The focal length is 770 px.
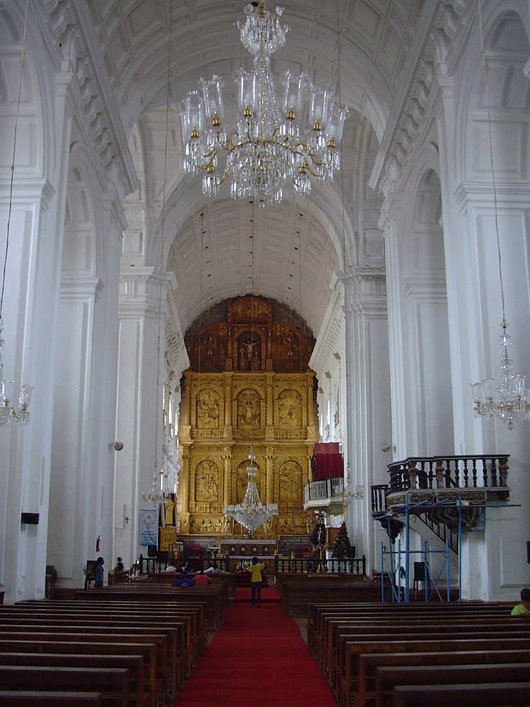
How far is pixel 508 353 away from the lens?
33.4 feet

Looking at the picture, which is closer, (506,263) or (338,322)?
(506,263)

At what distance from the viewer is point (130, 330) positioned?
21.3m

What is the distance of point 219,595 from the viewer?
12355 millimetres

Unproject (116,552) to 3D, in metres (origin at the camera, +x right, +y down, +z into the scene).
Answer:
(-3.62, 4.87, 18.73)

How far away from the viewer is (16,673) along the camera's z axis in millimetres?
3538

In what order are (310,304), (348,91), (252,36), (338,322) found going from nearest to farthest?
1. (252,36)
2. (348,91)
3. (338,322)
4. (310,304)

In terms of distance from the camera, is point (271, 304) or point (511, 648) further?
point (271, 304)

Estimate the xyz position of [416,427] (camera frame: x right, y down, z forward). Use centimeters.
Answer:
(272, 132, 1381)

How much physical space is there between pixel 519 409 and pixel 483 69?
4327mm

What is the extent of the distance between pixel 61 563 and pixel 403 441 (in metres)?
6.34

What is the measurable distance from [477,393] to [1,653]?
21.8 ft

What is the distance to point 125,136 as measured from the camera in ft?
49.7

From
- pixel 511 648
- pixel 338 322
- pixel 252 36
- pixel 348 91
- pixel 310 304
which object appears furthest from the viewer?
pixel 310 304

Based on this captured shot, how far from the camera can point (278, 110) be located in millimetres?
10572

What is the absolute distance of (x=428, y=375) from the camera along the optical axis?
14023 millimetres

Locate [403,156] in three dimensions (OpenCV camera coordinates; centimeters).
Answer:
(264, -374, 1476)

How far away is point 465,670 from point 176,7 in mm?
13722

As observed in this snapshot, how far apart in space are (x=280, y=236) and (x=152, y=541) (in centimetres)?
1334

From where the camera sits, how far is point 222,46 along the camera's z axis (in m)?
16.0

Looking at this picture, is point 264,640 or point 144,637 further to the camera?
point 264,640

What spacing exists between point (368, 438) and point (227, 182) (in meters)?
9.21

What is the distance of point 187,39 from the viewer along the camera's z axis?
15.3 m
